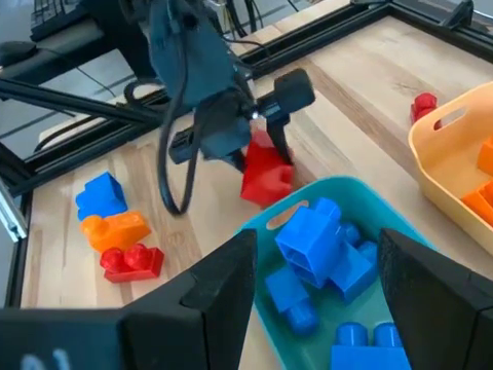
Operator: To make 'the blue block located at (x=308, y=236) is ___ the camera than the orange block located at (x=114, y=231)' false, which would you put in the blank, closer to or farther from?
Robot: farther from
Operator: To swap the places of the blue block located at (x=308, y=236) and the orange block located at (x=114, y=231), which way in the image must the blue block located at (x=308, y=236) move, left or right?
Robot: left
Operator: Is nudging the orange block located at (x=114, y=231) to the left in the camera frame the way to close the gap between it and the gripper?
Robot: no
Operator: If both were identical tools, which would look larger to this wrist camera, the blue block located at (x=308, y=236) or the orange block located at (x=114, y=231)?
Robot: the blue block
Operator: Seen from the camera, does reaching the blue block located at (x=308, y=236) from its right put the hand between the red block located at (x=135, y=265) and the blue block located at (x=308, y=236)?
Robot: no
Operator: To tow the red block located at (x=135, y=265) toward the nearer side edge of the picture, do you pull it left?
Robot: yes
